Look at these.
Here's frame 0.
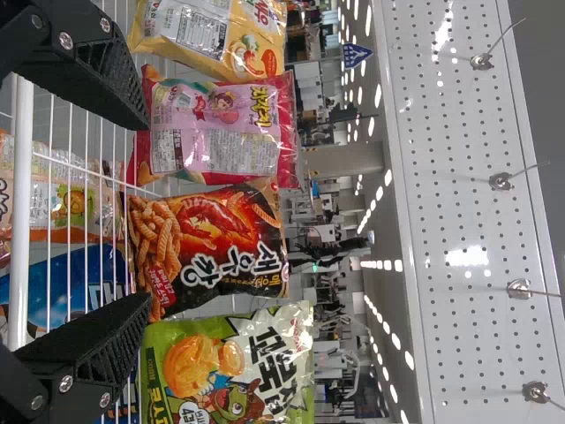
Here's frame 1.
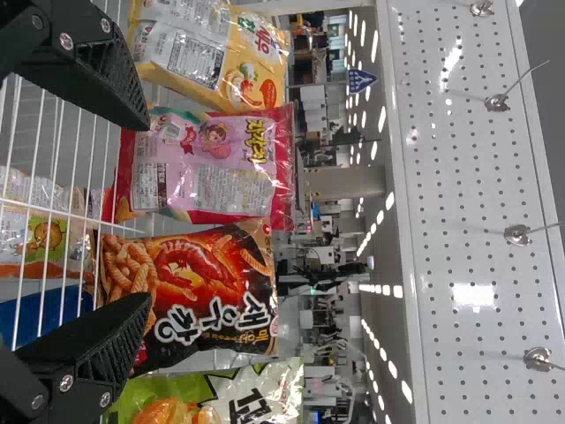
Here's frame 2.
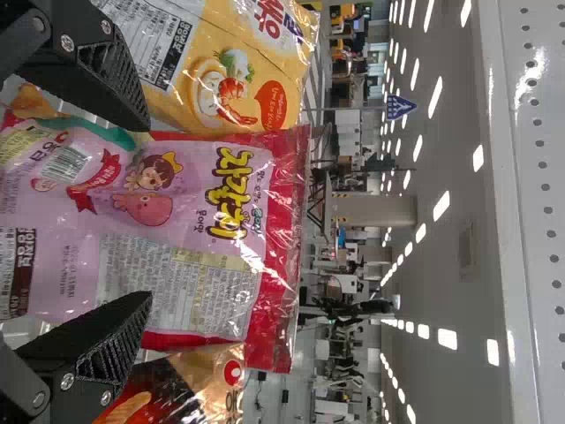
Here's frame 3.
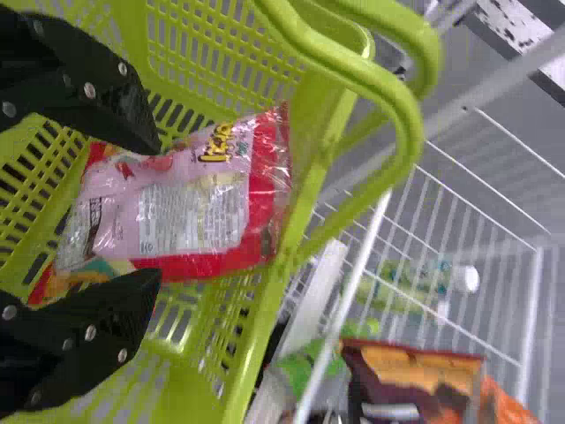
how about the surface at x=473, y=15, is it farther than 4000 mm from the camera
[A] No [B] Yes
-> [A]
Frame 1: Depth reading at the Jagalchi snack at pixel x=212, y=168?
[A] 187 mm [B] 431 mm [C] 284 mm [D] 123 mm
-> [B]
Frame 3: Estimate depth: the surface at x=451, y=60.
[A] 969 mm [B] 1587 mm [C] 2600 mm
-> [B]
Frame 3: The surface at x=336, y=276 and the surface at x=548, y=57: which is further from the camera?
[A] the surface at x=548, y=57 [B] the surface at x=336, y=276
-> [B]
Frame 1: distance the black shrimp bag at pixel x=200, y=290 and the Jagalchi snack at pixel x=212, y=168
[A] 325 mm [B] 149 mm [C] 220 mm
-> [B]
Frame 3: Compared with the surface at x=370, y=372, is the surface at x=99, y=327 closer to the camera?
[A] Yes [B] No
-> [A]
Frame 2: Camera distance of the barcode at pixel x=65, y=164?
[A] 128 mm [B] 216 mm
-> [B]
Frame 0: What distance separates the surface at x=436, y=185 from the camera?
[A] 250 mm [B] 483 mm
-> [B]
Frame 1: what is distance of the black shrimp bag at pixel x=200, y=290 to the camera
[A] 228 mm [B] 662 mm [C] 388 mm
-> [C]
